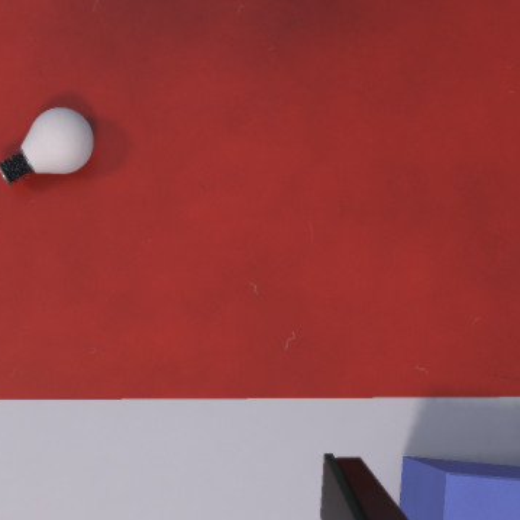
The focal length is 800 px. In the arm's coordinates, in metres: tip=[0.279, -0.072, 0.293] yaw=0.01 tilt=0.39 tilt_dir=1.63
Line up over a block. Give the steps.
Block: pixel (512, 517)
Spot straight below the gripper: (131, 409)
Gap right in the image ≈ 0.154 m
Gap up in the image ≈ -0.045 m
Image right, in the arm's axes = (cos(yaw), sin(yaw)) = (cos(0.01), sin(0.01)) = (1.000, 0.010)
Image up, in the arm's axes = (-sin(yaw), cos(yaw)) = (-0.010, 1.000)
Move = gap right × image right + gap up × image up = 0.154 × (1.000, 0.010) + (-0.045) × (-0.010, 1.000) = (0.154, -0.043) m
New position = tip + move = (0.279, -0.072) + (0.154, -0.043) = (0.433, -0.115) m
Distance to move = √(0.154² + (-0.043)²) = 0.160 m
Already lined up (within 0.02 m)? 0.160 ≥ 0.02, so no
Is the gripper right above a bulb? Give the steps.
Bulb: pixel (51, 147)
Spot straight below the gripper: (131, 409)
Gap right in the image ≈ -0.033 m
Gap up in the image ≈ 0.119 m
Image right, in the arm's axes = (cos(yaw), sin(yaw)) = (cos(0.01), sin(0.01)) = (1.000, 0.010)
Image up, in the arm's axes = (-sin(yaw), cos(yaw)) = (-0.010, 1.000)
Move = gap right × image right + gap up × image up = -0.033 × (1.000, 0.010) + 0.119 × (-0.010, 1.000) = (-0.034, 0.119) m
New position = tip + move = (0.279, -0.072) + (-0.034, 0.119) = (0.245, 0.047) m
Distance to move = √((-0.034)² + 0.119²) = 0.124 m
Lined up (within 0.02 m)? 0.124 ≥ 0.02, so no
